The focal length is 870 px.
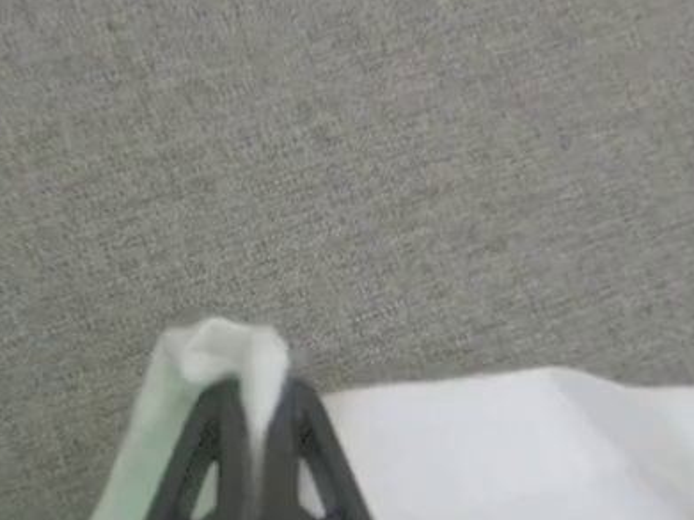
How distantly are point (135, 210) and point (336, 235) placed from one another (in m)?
0.04

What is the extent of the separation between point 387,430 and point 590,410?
40 millimetres

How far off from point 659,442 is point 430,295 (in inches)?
1.94

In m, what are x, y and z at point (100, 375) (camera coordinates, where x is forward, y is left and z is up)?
(0.147, 0.043, -0.020)

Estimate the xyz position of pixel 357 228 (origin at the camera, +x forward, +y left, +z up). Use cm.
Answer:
(16.7, -0.1, 0.6)

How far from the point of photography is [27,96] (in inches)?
6.18

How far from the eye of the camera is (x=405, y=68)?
17.8 centimetres

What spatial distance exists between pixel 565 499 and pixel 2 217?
0.11 m

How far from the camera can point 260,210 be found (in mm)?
163

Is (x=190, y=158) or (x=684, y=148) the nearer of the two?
(x=190, y=158)

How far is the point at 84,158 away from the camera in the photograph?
0.515ft

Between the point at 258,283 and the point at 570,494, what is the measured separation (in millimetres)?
65

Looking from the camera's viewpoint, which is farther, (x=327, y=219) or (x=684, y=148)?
(x=684, y=148)

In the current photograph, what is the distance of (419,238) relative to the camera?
17.0 centimetres

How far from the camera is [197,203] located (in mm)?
160

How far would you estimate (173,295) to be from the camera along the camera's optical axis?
154 mm

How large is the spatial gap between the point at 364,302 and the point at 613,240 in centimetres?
5.2

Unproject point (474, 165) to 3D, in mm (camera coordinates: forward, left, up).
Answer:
(177, -24, 18)

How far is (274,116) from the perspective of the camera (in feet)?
0.55

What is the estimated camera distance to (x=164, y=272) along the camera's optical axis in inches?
6.11
